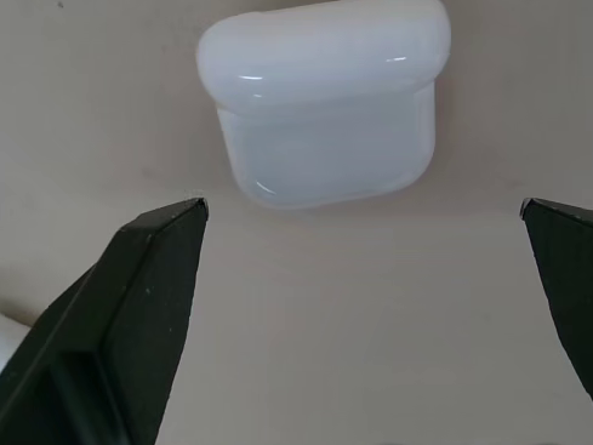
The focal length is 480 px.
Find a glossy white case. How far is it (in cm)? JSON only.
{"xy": [324, 98], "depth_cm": 9.4}
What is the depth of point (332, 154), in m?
0.106
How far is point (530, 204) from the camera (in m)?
0.099
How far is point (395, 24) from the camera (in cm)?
8.8
